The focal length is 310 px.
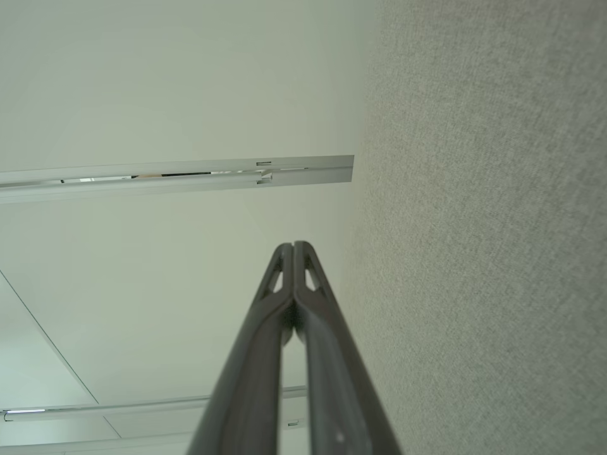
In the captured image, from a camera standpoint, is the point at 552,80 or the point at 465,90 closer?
the point at 552,80

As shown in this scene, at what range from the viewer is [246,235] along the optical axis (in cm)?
83.6

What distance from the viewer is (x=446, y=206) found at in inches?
8.11

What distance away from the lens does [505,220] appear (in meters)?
0.161

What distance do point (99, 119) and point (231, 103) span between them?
0.913ft

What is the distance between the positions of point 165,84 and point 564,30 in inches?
25.45

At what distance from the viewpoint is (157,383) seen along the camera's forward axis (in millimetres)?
1148

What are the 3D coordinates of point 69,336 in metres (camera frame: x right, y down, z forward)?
(-0.743, 0.348, 0.932)

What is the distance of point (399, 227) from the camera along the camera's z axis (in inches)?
10.76

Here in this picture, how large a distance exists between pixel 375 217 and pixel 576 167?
208 mm

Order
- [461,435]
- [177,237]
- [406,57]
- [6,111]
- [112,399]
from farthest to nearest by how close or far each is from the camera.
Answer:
[112,399], [177,237], [6,111], [406,57], [461,435]

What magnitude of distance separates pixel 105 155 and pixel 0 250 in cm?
40.5

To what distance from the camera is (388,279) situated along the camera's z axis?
0.996ft

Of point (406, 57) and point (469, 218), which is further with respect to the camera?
point (406, 57)

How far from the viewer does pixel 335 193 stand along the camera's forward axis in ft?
2.641

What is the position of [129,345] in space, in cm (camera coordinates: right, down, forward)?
(-57.9, 39.5, 100.1)

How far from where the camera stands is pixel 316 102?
2.188 feet

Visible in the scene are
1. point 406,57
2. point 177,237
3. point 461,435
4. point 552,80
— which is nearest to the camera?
point 552,80

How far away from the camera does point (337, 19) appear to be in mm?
583

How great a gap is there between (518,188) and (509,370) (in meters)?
0.094

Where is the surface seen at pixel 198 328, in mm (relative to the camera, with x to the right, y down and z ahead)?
(-346, 335, 1015)

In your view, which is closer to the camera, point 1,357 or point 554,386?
point 554,386

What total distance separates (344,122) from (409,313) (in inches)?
20.91
